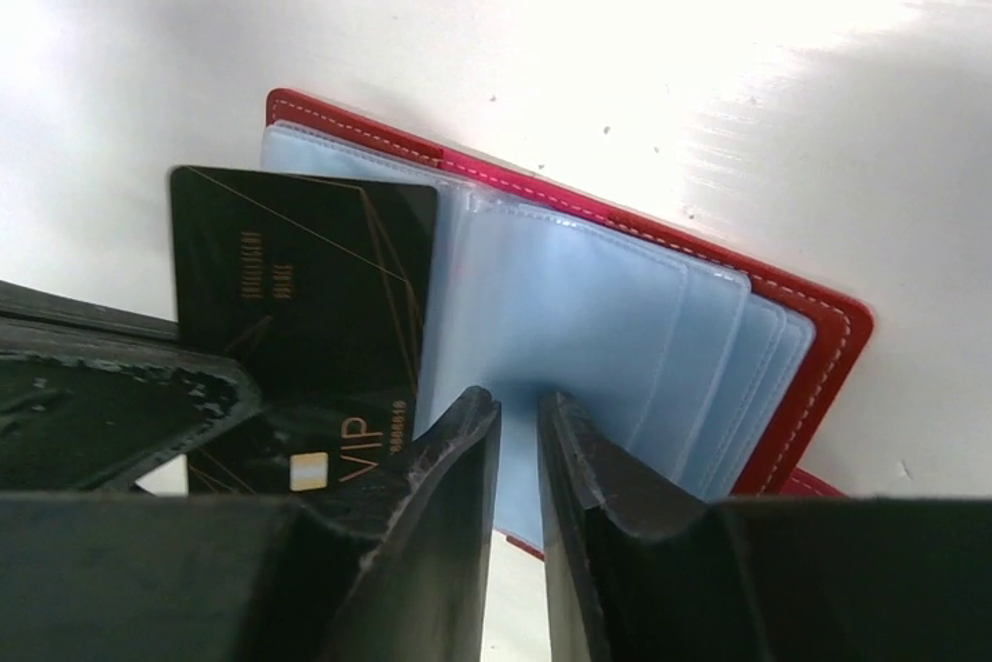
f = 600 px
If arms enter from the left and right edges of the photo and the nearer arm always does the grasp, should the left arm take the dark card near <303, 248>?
yes
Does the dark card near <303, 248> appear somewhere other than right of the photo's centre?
yes
